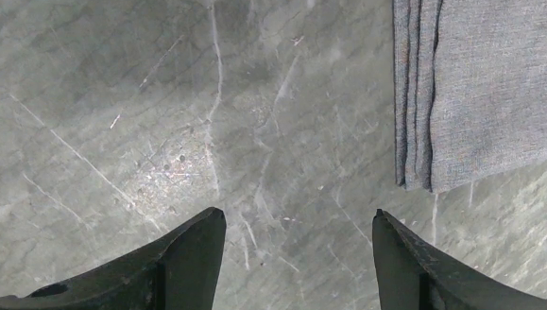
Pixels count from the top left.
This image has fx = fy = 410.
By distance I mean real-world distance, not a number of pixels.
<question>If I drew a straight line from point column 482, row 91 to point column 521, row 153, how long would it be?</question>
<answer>4.7cm.</answer>
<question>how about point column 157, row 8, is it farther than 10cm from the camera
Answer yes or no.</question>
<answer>Yes.</answer>
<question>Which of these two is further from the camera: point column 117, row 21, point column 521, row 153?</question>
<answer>Point column 521, row 153.</answer>
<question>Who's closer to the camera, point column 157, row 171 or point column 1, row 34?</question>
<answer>Point column 1, row 34.</answer>
